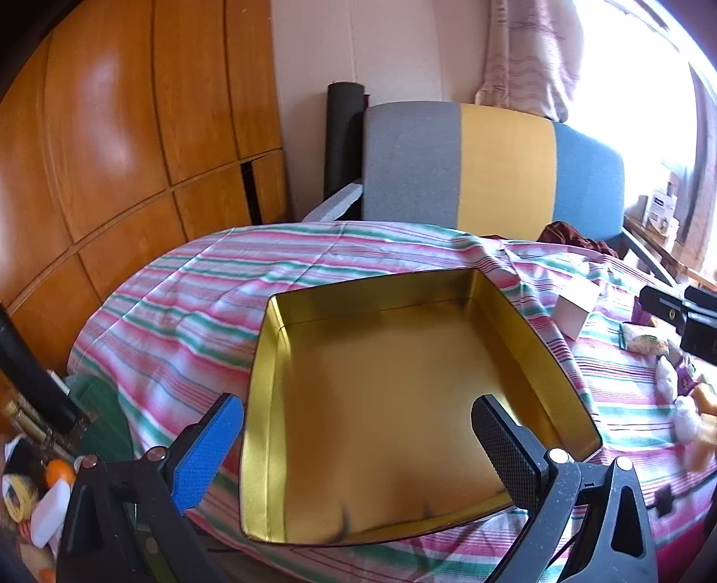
1. Checking: how far is point <322, 432> from my camera right now? Answer in a sentence.
Point <322, 432> lies at roughly 235 millimeters from the camera.
2. i need the depth for the empty gold tin box located at <385, 395>
Answer in a sentence.
Measured from the camera, the empty gold tin box located at <385, 395> is 263 millimeters away.
3. Compute the depth of point <327, 365> in camera coordinates. Answer in a sentence.
Along the camera's viewing axis, point <327, 365> is 299 millimeters out.
4. How far does the camera sit from point <381, 245>? Answer in a sentence.
The depth of point <381, 245> is 513 millimeters.
5. how much further back is point <216, 176> compared to point <347, 406>
Answer in a sentence.
Relative to point <347, 406>, point <216, 176> is further back by 595 millimeters.
